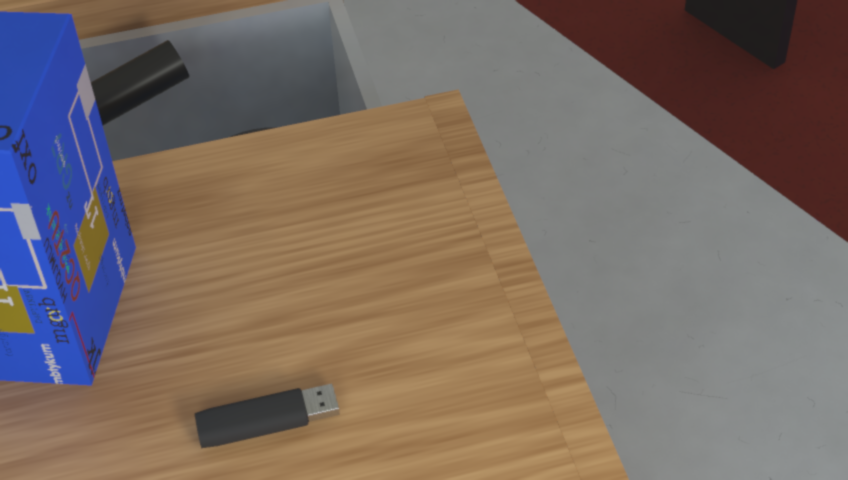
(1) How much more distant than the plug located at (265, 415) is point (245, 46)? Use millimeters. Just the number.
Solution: 266
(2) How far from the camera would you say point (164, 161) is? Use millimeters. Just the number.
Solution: 617
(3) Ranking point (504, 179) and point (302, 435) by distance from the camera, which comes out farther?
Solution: point (504, 179)
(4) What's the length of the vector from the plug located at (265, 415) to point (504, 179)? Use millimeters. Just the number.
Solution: 621
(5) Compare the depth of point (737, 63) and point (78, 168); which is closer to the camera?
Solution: point (78, 168)
